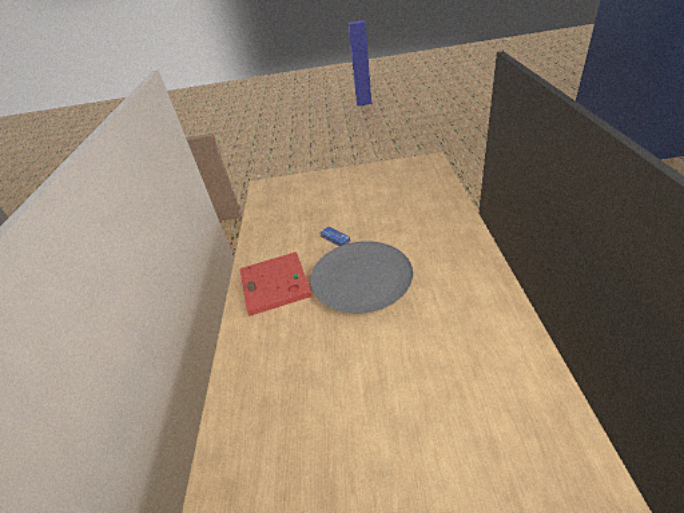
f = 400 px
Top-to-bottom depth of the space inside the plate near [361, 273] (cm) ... 1.8
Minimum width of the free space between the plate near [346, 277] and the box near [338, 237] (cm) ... 1.6
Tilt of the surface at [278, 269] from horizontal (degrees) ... 0
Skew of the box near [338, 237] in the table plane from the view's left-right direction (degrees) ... 44
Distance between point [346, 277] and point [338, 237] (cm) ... 14.9
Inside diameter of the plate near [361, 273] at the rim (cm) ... 24.6
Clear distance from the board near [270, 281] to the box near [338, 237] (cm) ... 9.6
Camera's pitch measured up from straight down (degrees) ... 50
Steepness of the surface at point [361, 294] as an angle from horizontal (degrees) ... 0
